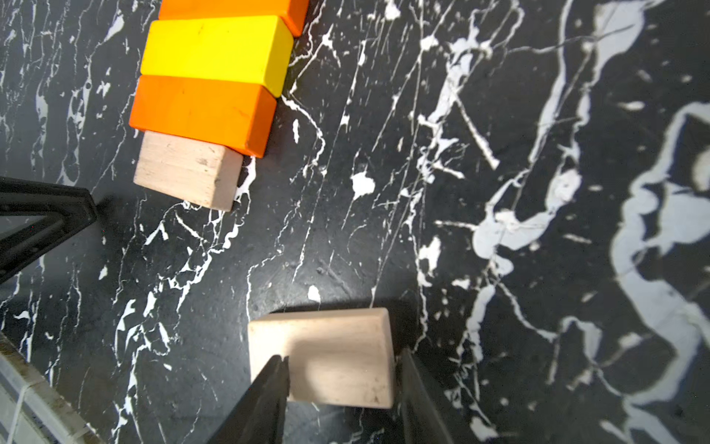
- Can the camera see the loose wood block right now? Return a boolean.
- True
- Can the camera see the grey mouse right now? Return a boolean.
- False
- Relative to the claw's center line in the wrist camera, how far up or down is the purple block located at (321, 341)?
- I don't see a purple block.
